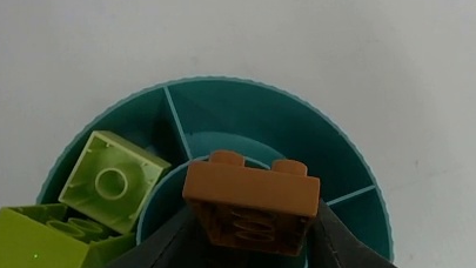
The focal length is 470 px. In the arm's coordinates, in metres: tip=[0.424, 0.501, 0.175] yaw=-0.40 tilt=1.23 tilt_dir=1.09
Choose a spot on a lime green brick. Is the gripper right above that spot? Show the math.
Lime green brick: pixel (113, 179)
Going straight down, the gripper lands at: (257, 210)
Error right in the image ≈ -0.051 m
Error up in the image ≈ 0.021 m
Image right, in the arm's axes = (cos(yaw), sin(yaw)) = (cos(-0.40), sin(-0.40)) = (0.921, -0.389)
Image up, in the arm's axes = (-sin(yaw), cos(yaw)) = (0.389, 0.921)
Move = error right × image right + error up × image up = -0.051 × (0.921, -0.389) + 0.021 × (0.389, 0.921) = (-0.039, 0.039) m
Target = tip + move = (0.424, 0.501) + (-0.039, 0.039) = (0.385, 0.540) m
Distance to move = √((-0.039)² + 0.039²) = 0.055 m
Lined up (within 0.02 m)? 0.055 ≥ 0.02, so no
